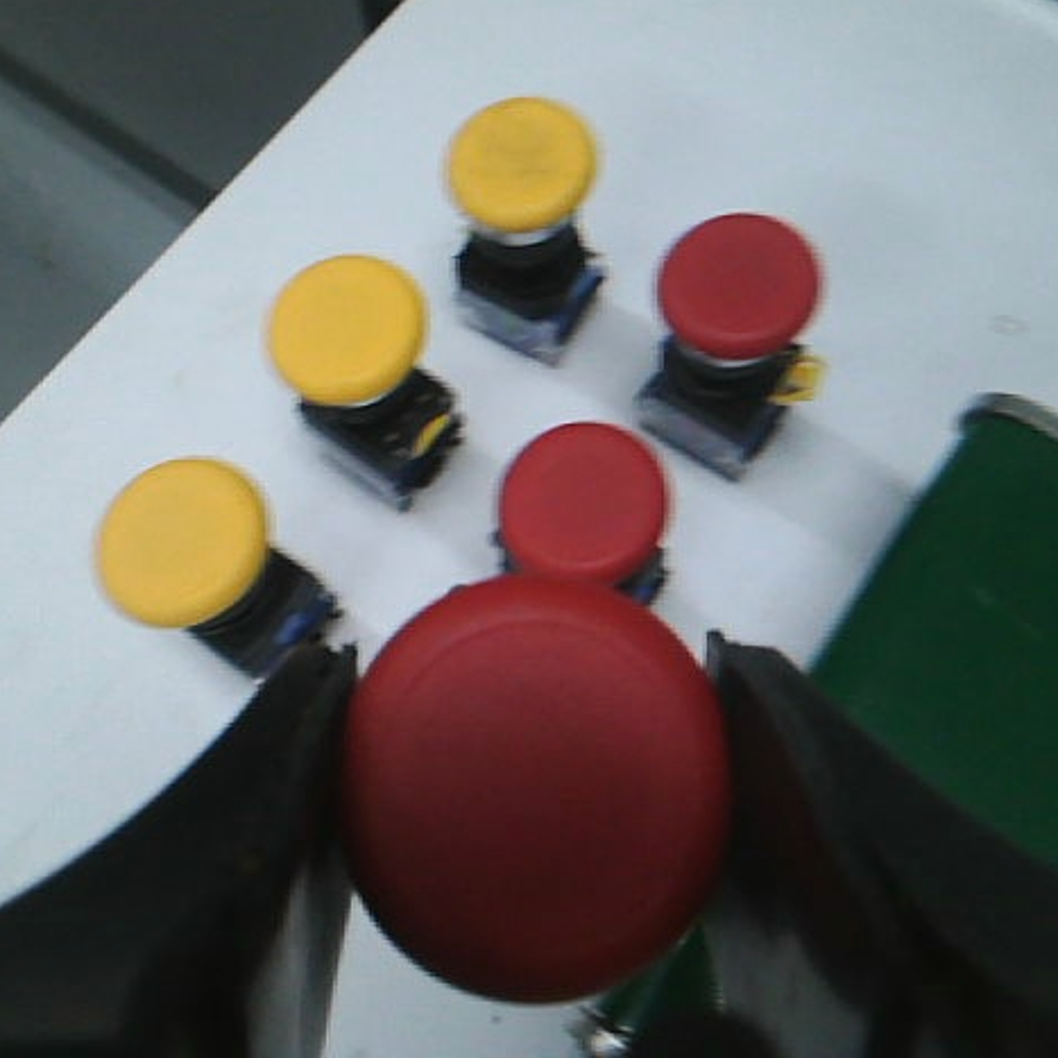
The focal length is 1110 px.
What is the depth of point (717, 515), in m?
0.315
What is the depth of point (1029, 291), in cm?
33.5
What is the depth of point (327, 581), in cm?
31.5
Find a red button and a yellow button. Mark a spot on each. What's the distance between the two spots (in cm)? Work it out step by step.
Red button: at (535, 787), depth ≈ 10.4 cm
Yellow button: at (519, 157), depth ≈ 27.3 cm
Gap in the image plane ≈ 10.5 cm
Depth gap = 27.3 − 10.4 = 16.9 cm
Straight-line distance = √(gap in the image plane² + depth gap²) = √(10.5² + 16.9²) = 19.9 cm
